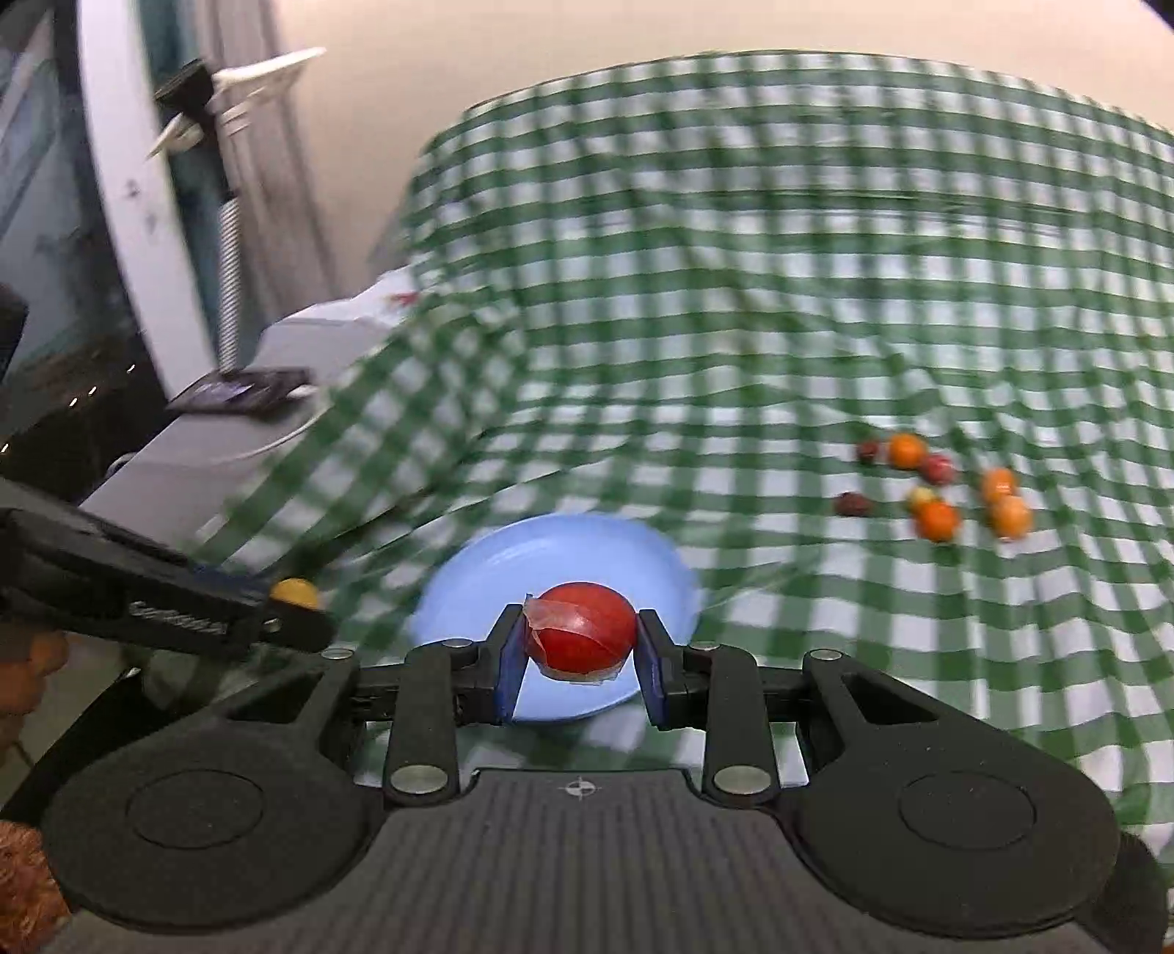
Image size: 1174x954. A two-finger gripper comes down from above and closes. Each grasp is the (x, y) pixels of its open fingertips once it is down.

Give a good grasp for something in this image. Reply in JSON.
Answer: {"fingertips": [[907, 487], [960, 543]]}

